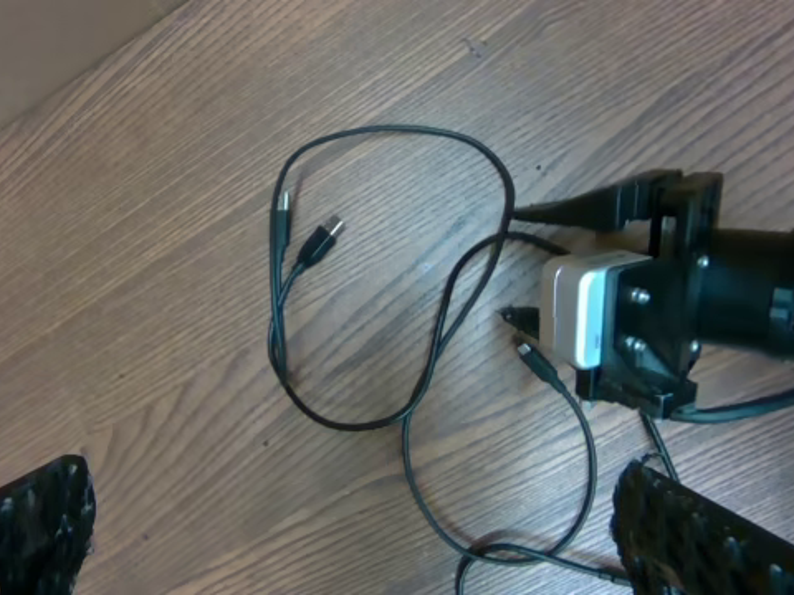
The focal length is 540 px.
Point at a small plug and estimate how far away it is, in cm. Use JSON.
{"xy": [320, 242], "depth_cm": 37.6}
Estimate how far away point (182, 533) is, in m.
0.384
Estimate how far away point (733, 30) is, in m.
0.351
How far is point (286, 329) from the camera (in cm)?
38.2
